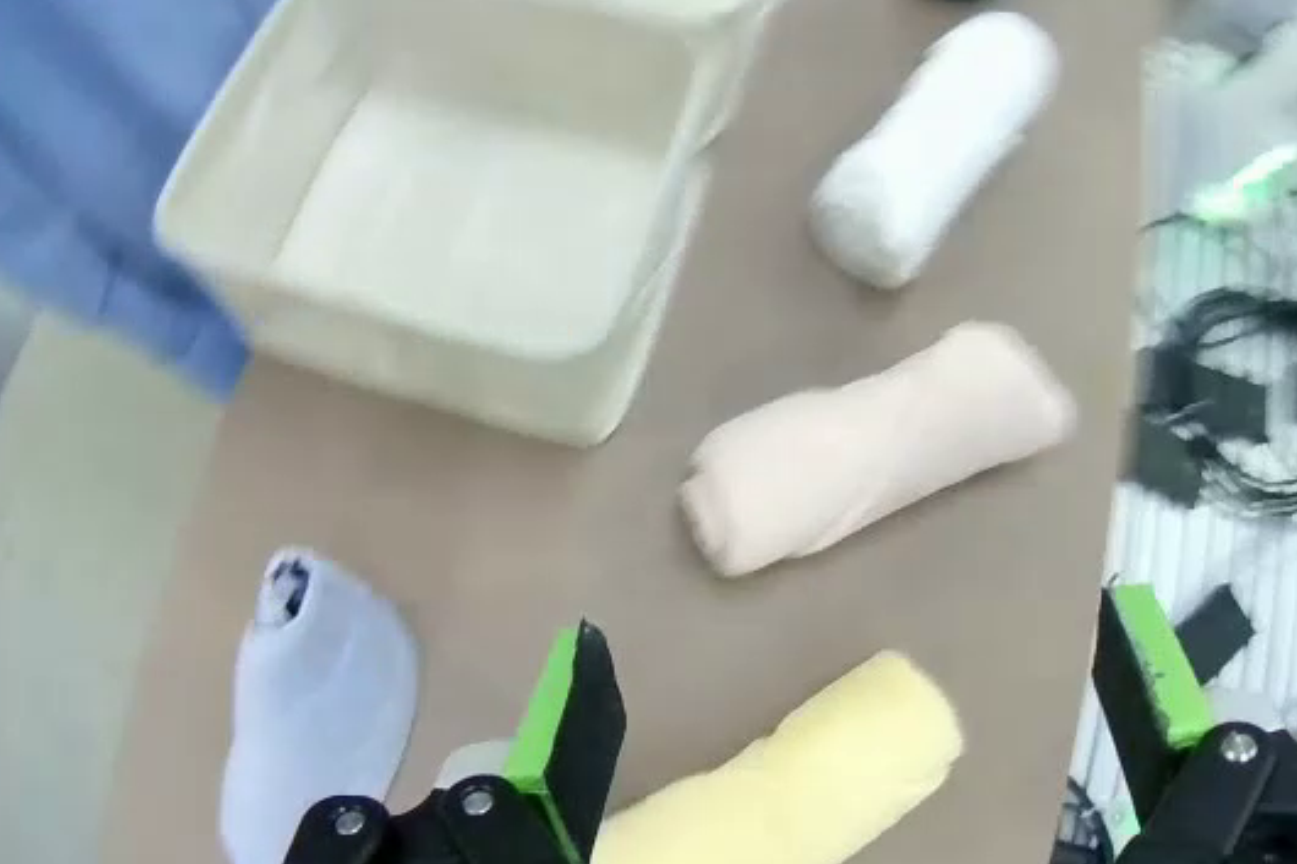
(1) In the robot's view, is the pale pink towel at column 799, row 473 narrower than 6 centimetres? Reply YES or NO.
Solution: NO
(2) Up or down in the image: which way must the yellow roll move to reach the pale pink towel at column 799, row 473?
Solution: up
